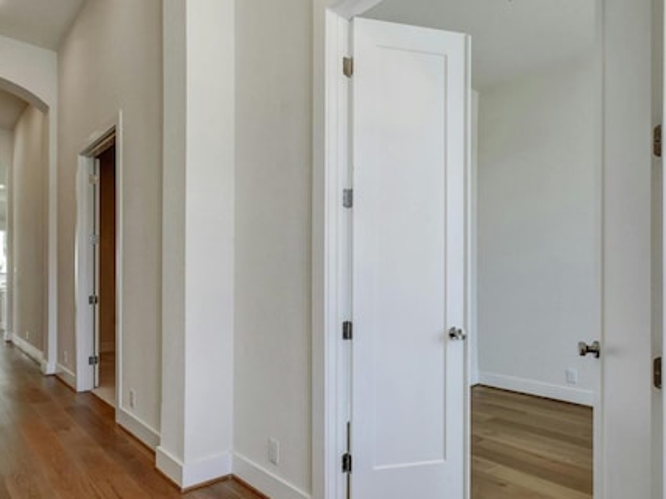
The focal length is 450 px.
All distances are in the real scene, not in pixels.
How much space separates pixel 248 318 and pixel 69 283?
116 inches

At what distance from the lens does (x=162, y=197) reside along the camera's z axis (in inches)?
108

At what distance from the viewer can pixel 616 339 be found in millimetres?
1566

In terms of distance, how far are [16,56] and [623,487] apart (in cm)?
617

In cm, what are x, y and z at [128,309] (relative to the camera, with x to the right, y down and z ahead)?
(-157, 46, 333)

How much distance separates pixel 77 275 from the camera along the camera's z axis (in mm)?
4180

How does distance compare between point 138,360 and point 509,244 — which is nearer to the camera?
point 138,360

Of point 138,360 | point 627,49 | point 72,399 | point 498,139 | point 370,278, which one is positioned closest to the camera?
point 627,49

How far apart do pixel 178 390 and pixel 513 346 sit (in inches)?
134

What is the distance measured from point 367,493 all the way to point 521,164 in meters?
3.65

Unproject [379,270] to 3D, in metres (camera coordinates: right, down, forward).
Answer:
(0.22, 0.10, 2.13)

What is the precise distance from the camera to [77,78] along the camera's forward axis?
14.4 ft

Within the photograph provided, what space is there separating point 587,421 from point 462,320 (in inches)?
87.0

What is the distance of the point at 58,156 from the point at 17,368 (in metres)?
2.60

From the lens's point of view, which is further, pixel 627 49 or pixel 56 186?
pixel 56 186

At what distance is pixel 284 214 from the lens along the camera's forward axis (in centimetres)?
230

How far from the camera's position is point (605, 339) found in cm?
167

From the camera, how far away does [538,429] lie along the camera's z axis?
3.45 metres

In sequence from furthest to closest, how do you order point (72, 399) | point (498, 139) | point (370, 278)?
point (498, 139) > point (72, 399) > point (370, 278)

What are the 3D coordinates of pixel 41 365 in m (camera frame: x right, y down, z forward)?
(-3.53, 1.41, 5.20)

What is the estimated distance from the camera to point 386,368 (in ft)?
6.99

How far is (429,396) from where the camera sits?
7.26 ft

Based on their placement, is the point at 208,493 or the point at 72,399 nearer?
the point at 208,493
